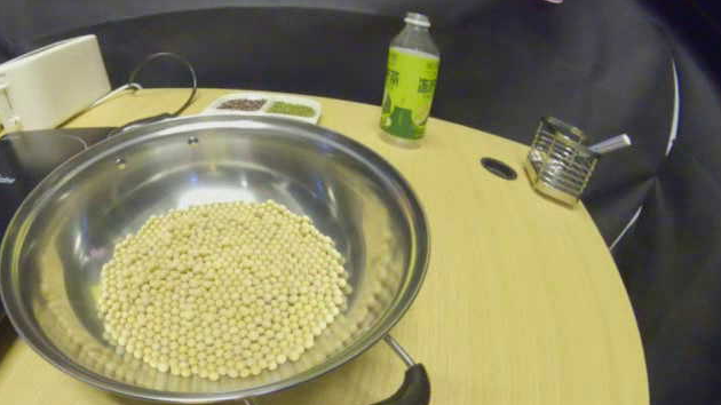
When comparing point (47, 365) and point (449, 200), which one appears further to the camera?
point (449, 200)

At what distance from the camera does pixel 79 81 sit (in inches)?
18.88

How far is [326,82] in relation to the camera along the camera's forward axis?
706mm

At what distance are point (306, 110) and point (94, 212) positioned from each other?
1.200 ft

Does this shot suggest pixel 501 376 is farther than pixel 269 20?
No

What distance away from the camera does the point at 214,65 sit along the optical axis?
0.667 meters

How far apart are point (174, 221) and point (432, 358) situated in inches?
9.10

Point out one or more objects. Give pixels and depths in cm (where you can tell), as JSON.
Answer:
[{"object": "pot", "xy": [80, 248]}, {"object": "counter", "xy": [514, 327], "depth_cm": 27.7}]

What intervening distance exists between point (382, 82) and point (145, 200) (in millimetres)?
566

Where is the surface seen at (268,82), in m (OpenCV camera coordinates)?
(-0.161, -0.281, 0.700)

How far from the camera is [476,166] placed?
51.4 centimetres

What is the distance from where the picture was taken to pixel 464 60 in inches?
26.45

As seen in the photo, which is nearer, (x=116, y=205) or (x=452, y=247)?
(x=116, y=205)

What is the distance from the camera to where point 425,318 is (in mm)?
265

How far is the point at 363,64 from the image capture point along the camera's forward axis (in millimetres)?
685

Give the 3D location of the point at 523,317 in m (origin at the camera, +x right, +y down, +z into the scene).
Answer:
(0.152, 0.097, 0.289)

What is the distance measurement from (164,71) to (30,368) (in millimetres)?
680

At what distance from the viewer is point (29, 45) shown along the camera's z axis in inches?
21.52
